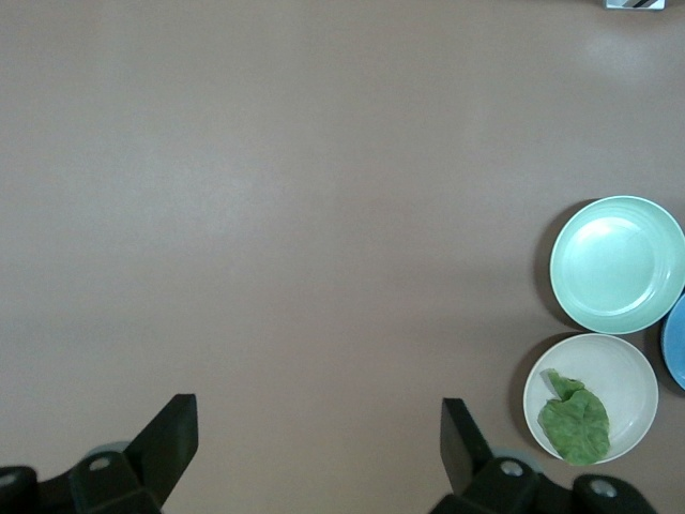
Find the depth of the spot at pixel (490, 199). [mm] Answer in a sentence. I'd estimate 599 mm.
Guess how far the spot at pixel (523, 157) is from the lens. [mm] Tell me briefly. Roughly 594 mm.
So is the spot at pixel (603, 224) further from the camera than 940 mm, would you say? No
